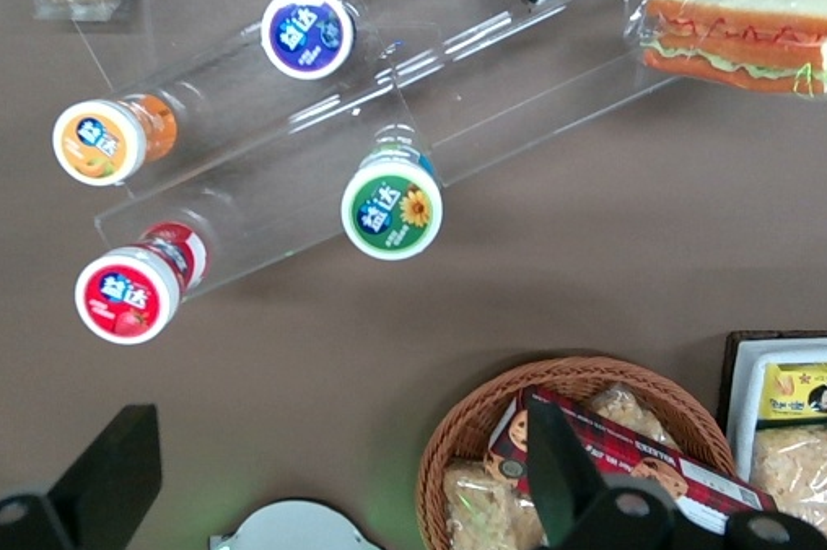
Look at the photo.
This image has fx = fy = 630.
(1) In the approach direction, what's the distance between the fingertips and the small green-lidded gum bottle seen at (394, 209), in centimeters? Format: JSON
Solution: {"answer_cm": 18.9}
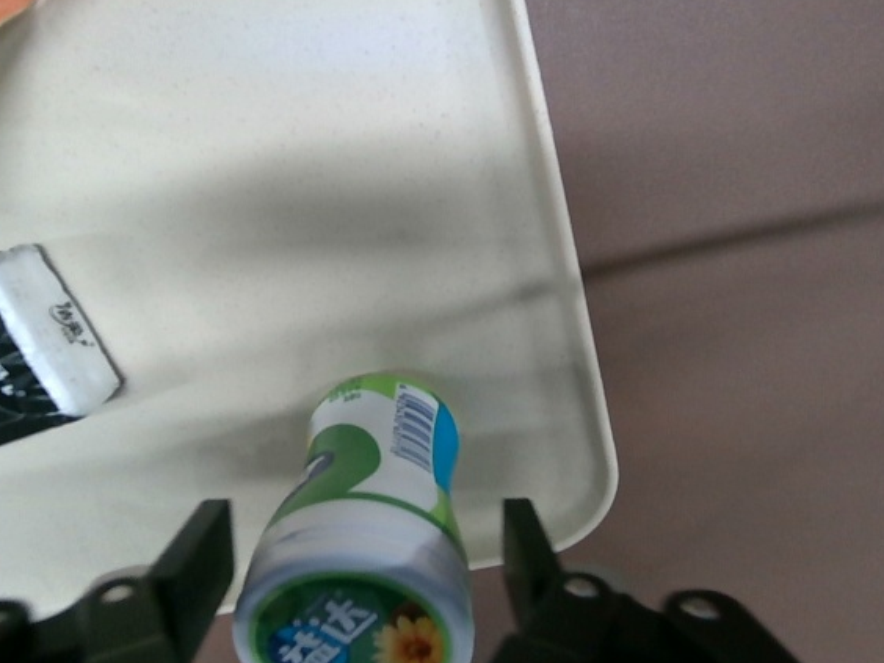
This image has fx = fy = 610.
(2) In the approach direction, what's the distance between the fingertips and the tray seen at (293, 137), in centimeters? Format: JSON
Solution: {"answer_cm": 3.0}
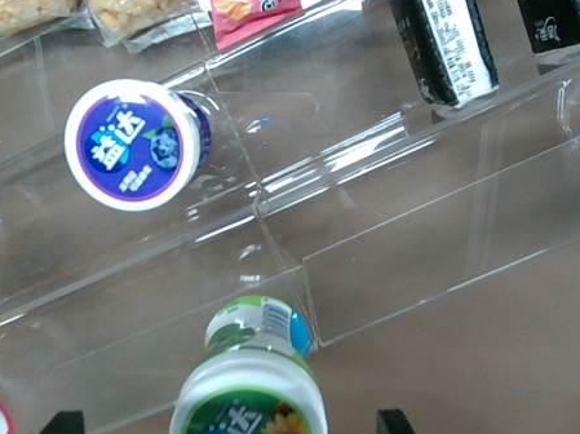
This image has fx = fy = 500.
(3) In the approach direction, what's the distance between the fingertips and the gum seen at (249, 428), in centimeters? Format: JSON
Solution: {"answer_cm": 1.2}
